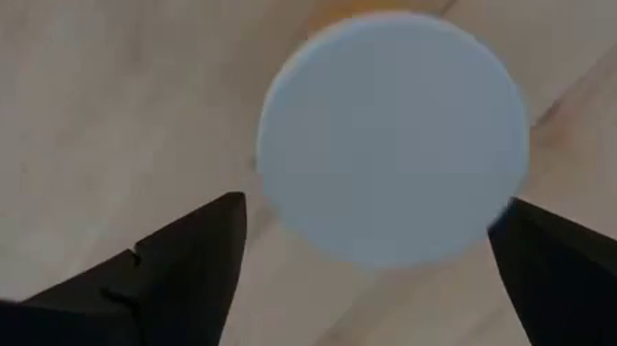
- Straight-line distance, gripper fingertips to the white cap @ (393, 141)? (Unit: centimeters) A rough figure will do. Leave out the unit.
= 4
